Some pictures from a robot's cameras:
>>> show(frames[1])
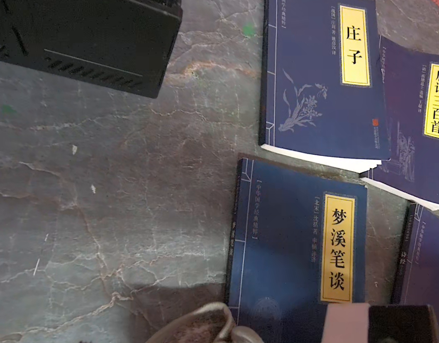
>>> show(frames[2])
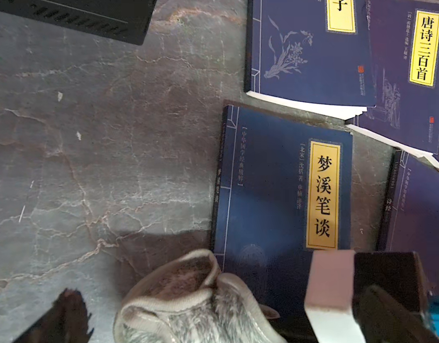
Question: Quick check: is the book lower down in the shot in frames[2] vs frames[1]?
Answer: no

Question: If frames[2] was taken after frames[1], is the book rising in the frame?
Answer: yes

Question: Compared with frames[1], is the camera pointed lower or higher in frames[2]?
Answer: lower

